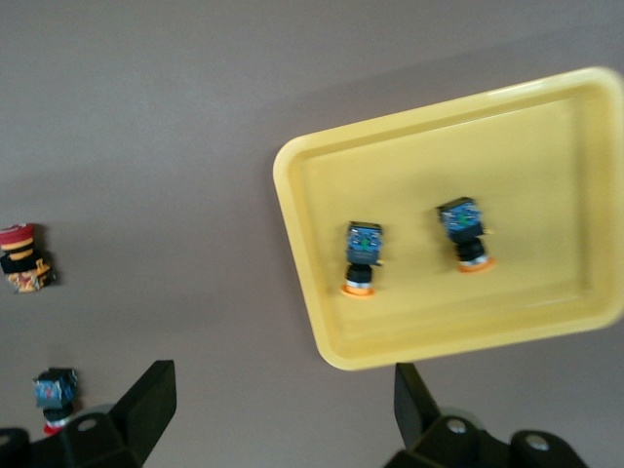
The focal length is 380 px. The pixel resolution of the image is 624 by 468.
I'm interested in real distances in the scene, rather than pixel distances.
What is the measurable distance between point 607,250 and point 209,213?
1.389 ft

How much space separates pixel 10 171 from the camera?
422 mm

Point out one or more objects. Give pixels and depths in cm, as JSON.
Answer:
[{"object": "tray", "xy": [556, 136], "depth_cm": 37.7}]

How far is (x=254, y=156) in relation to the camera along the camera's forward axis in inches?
15.78

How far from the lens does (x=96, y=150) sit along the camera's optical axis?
410 mm

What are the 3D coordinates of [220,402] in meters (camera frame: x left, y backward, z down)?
(0.121, -0.486, 0.216)

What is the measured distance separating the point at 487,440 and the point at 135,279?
0.431 metres

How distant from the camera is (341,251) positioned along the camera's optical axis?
0.421 m

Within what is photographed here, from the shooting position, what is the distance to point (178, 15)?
0.370 metres

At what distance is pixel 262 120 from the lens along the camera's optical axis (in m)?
0.391

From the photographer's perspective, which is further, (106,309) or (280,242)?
(106,309)

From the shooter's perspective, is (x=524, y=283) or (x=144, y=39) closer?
(x=144, y=39)

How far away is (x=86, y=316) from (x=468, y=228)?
0.459 meters

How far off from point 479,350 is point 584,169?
0.748 ft

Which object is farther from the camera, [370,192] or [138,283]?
[138,283]

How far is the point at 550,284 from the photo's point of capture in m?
0.419

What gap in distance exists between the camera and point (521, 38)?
1.168 ft

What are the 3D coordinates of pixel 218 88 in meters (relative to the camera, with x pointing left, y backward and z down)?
(0.098, -0.385, -0.151)
